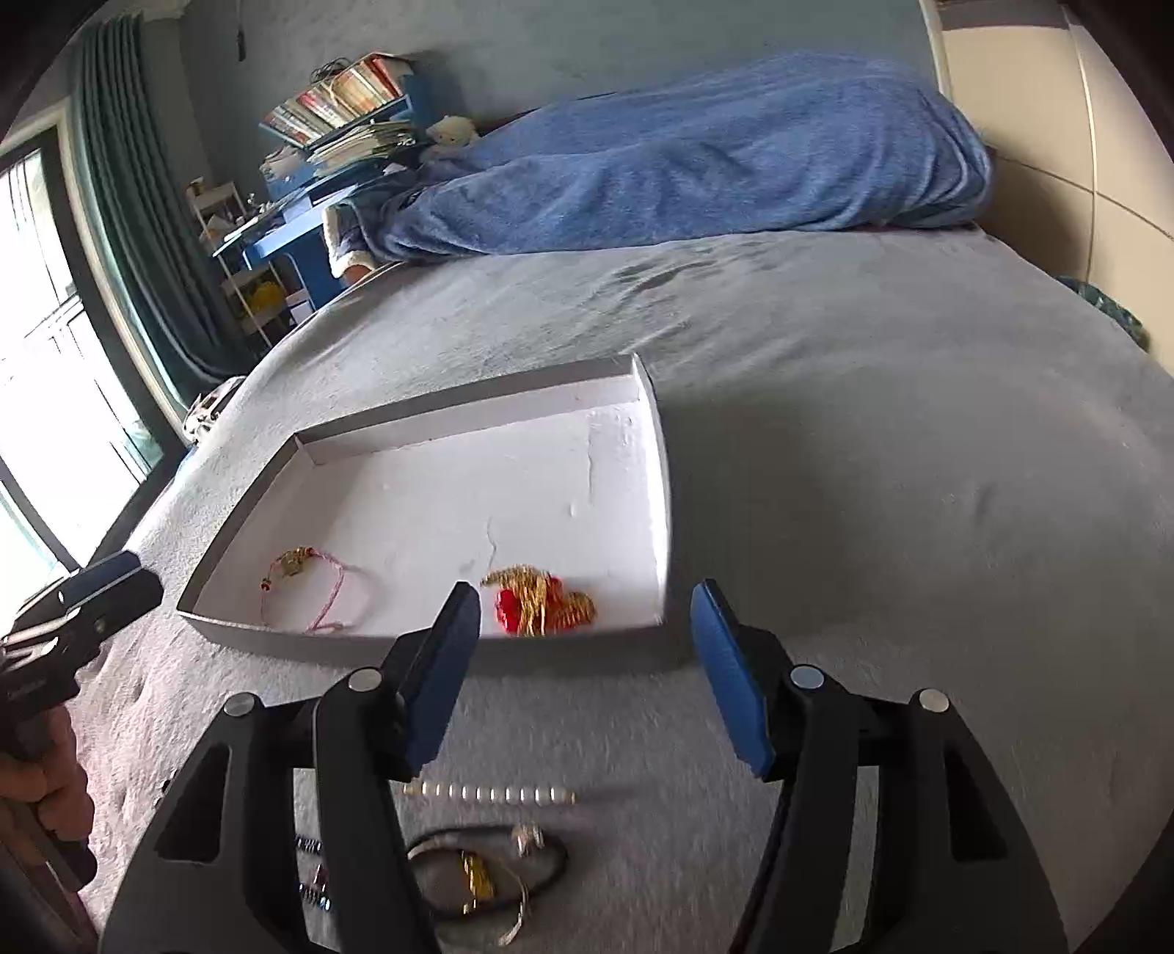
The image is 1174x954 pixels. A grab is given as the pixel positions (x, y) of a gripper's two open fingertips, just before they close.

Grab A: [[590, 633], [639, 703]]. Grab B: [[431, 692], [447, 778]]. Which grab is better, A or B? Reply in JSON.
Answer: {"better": "A", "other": "misses"}

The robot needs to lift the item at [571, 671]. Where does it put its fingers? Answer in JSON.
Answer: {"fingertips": [[622, 618], [694, 682]]}

